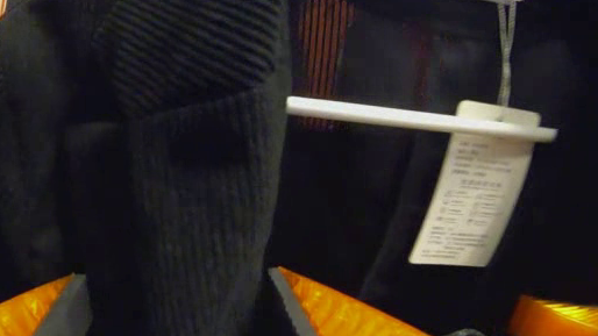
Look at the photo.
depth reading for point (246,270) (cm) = 12.0
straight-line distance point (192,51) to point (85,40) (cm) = 5.3
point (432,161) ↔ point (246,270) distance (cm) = 9.7
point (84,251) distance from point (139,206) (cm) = 4.9
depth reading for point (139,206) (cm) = 11.4
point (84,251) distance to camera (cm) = 13.4
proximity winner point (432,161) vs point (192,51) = point (192,51)
